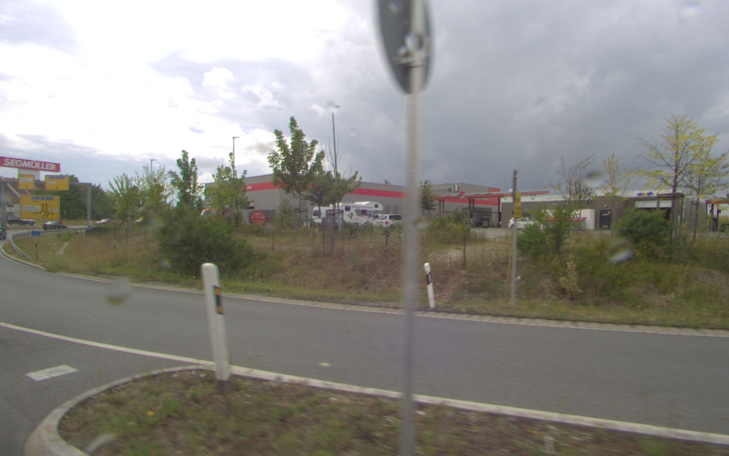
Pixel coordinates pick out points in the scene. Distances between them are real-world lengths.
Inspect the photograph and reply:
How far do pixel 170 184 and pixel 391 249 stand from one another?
1981 centimetres

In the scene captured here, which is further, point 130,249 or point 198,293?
point 130,249

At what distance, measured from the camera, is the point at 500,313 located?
9.15 meters

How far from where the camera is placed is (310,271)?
54.9 ft

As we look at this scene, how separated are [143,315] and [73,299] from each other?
3.51 meters

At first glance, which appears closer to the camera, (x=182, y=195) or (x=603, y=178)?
(x=603, y=178)

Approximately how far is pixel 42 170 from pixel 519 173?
235 feet

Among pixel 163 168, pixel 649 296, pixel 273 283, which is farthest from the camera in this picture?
pixel 163 168

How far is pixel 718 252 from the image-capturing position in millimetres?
12637

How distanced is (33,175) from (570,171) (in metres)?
70.2

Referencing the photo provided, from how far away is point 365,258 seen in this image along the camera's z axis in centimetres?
1576

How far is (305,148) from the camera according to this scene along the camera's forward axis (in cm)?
2328

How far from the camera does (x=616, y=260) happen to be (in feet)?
40.2

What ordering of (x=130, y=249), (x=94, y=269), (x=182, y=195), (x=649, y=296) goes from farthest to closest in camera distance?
(x=182, y=195) > (x=130, y=249) > (x=94, y=269) > (x=649, y=296)

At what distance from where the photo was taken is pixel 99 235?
3547 cm

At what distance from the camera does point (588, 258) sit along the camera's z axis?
12778 millimetres

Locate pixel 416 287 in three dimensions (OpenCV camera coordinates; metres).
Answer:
(1.66, 1.82, 13.27)

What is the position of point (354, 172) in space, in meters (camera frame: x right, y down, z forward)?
(-0.43, -2.36, 18.57)

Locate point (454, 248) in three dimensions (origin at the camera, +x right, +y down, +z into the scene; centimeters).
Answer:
(388, 83, 1804)

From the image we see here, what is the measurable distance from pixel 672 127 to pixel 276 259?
51.0 feet

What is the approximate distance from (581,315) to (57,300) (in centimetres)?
1250

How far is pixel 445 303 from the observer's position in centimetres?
1202

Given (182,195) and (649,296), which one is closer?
(649,296)
